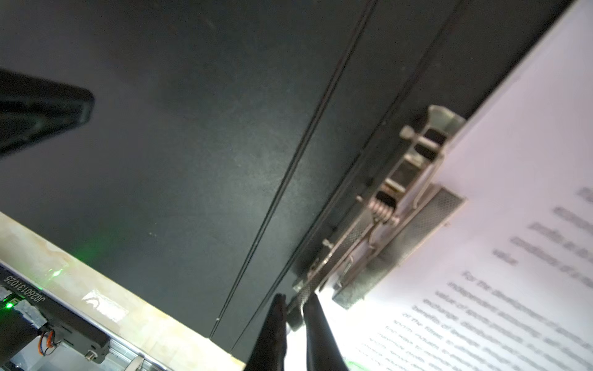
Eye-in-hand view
Prompt: If the metal clip near column 401, row 209 were moved halfway toward the files near column 513, row 225, would it then be left of the files near column 513, row 225 in the camera's view?
Response: yes

Prompt: A person stands opposite the camera, facing it. Is 'reach left from the files near column 513, row 225' the right advice for getting the metal clip near column 401, row 209?
Response: no

